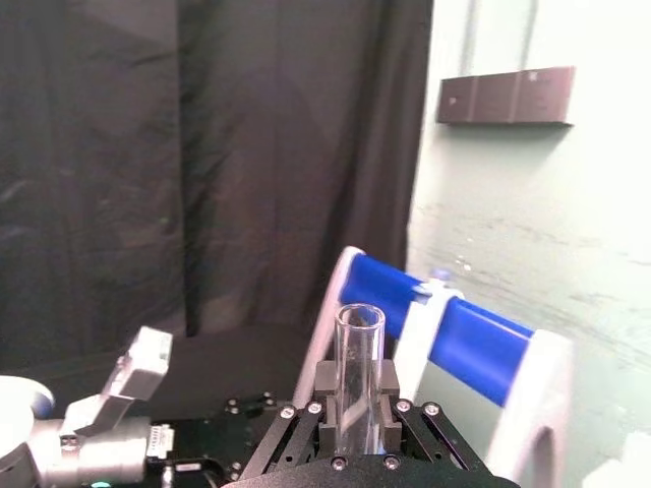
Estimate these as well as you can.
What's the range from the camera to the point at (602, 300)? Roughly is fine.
63 cm
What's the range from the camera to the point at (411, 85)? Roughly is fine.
82 cm
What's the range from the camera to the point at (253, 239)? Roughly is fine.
82 cm
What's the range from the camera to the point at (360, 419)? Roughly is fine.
14 cm
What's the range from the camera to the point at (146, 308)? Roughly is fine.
75 cm
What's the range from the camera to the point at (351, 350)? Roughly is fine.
14 cm
